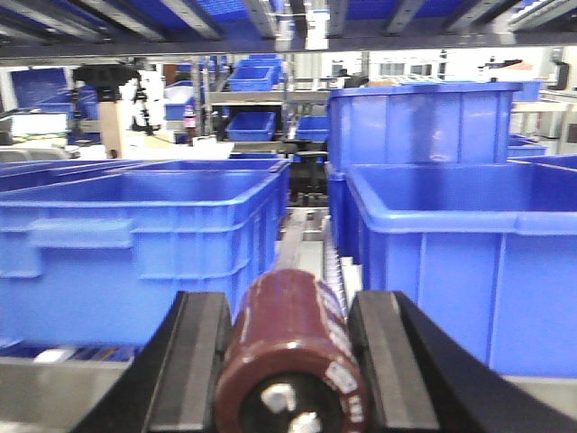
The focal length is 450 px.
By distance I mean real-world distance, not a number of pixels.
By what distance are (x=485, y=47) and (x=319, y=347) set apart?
2.860 ft

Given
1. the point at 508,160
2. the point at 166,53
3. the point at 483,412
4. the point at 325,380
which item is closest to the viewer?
the point at 483,412

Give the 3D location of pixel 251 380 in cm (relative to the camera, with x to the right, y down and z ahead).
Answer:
(-0.7, 3.5, 8.8)

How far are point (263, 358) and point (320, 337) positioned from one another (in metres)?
0.012

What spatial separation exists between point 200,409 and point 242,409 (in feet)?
0.037

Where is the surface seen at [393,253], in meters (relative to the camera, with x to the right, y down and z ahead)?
(0.098, 0.047, 0.406)

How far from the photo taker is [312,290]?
0.117 meters

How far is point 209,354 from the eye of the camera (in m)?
0.093

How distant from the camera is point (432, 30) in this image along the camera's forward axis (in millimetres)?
996

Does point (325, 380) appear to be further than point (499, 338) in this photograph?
No

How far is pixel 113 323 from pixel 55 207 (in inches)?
5.59

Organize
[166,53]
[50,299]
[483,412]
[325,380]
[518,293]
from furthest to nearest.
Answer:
[166,53], [50,299], [518,293], [325,380], [483,412]

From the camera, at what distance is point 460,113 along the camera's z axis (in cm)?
82.2

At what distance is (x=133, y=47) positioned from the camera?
0.983 metres

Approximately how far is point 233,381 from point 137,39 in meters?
1.018

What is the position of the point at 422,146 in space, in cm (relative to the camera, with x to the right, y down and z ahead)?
(25.6, -10.4, 84.0)

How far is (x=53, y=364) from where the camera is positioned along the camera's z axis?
0.430 m

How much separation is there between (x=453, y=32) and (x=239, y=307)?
1055 mm

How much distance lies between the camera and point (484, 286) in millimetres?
403

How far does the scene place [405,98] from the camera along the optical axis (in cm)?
83.0

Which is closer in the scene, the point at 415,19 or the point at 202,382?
the point at 202,382

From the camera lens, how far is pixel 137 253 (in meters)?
0.477

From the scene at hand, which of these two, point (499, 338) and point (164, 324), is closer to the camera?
point (164, 324)
